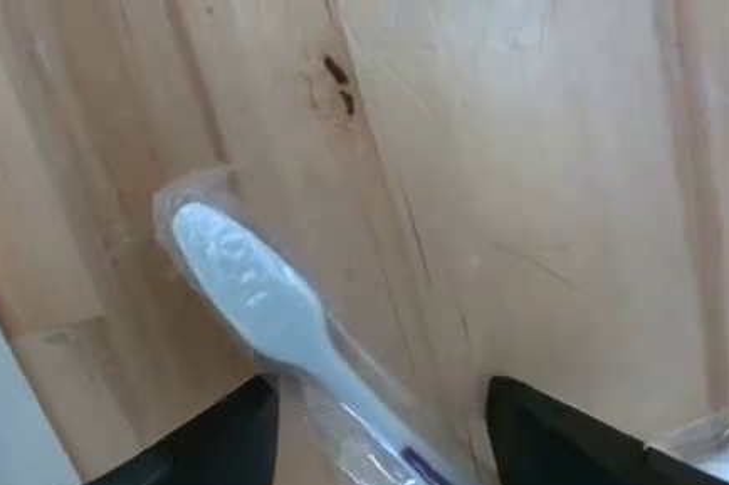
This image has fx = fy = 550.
The wrapped white toothbrush at (x=284, y=338) is positioned to the gripper's left.
For the jaws to point directly at the wrapped white toothbrush at (x=284, y=338), the camera frame direction is up.
From the lens, the wrapped white toothbrush at (x=284, y=338) is about 4.1 in away.
